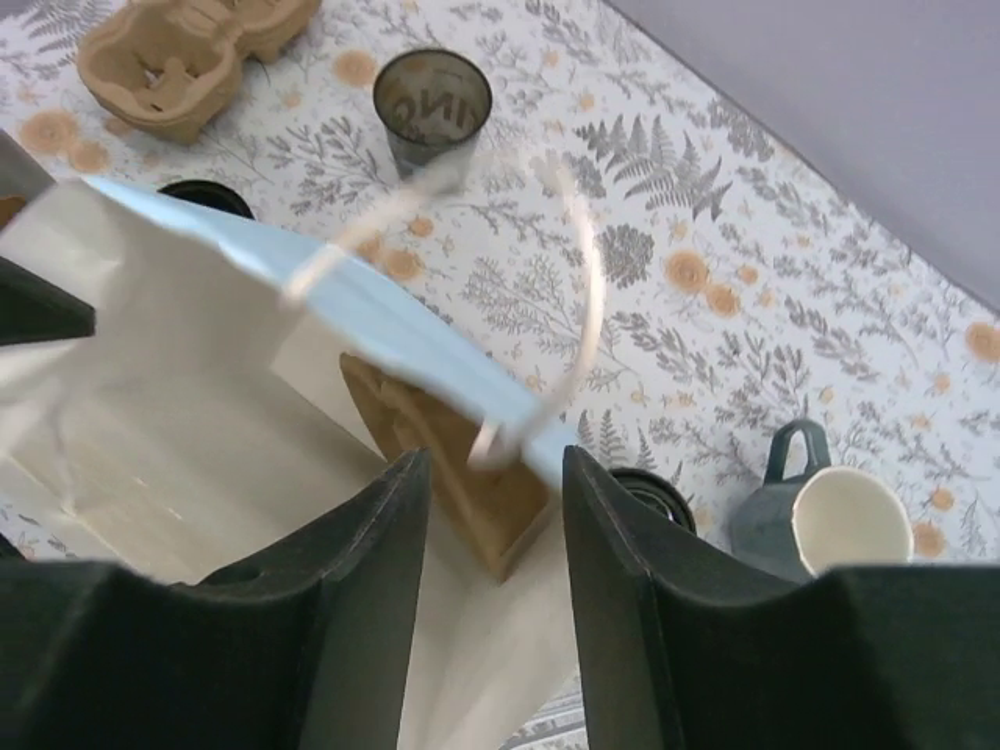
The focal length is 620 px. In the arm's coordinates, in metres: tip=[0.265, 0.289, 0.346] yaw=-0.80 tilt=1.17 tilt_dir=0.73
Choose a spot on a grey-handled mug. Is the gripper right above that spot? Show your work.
Grey-handled mug: pixel (810, 522)
Where the gripper would land: (456, 536)
Error right in the picture ≈ 0.228 m
Error up in the picture ≈ 0.004 m
Picture right, in the arm's axes = (cos(yaw), sin(yaw)) = (cos(-0.80), sin(-0.80)) = (0.697, -0.717)
Picture up, in the arm's axes = (-sin(yaw), cos(yaw)) = (0.717, 0.697)
Move = error right · picture right + error up · picture up = 0.228 · (0.697, -0.717) + 0.004 · (0.717, 0.697) = (0.162, -0.161) m
Goal = tip + move = (0.265, 0.289) + (0.162, -0.161) = (0.427, 0.128) m
Distance to move = √(0.162² + (-0.161)²) = 0.228 m
Lined up (within 0.02 m)? 0.228 ≥ 0.02, so no
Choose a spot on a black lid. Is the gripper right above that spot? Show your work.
Black lid: pixel (210, 194)
Where the gripper would land: (456, 536)
Error right in the picture ≈ -0.201 m
Error up in the picture ≈ 0.257 m
Picture right, in the arm's axes = (cos(yaw), sin(yaw)) = (cos(-0.80), sin(-0.80)) = (0.697, -0.717)
Picture up, in the arm's axes = (-sin(yaw), cos(yaw)) = (0.717, 0.697)
Move = error right · picture right + error up · picture up = -0.201 · (0.697, -0.717) + 0.257 · (0.717, 0.697) = (0.044, 0.323) m
Goal = tip + move = (0.265, 0.289) + (0.044, 0.323) = (0.309, 0.612) m
Distance to move = √(0.044² + 0.323²) = 0.326 m
Lined up (within 0.02 m)? 0.326 ≥ 0.02, so no
